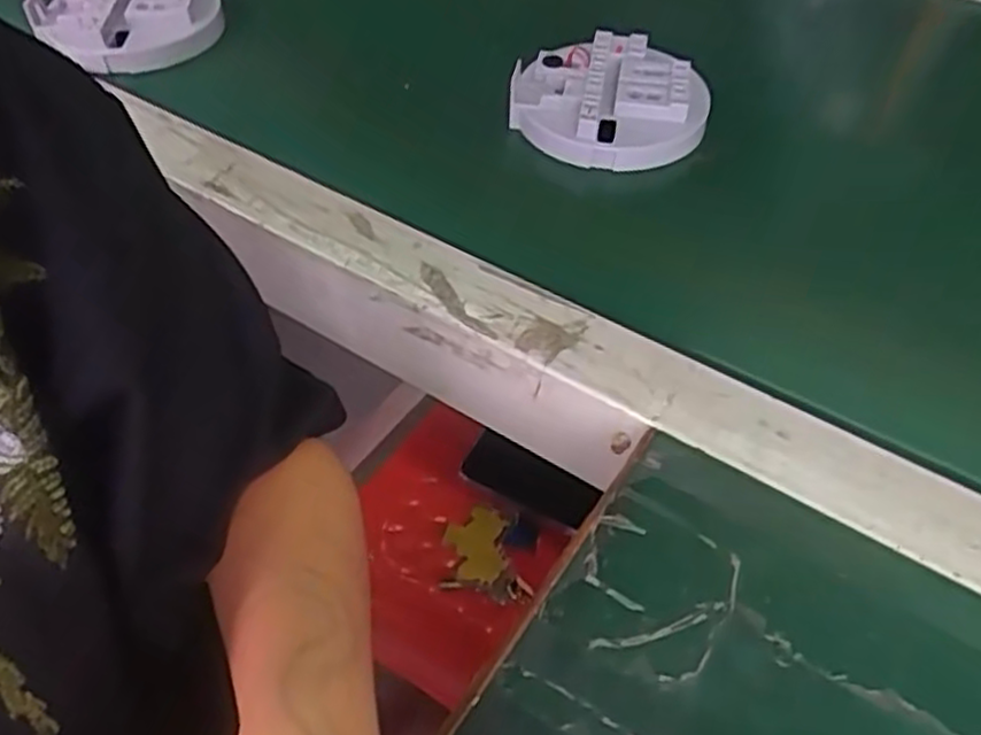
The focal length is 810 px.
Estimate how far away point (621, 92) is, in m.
0.424
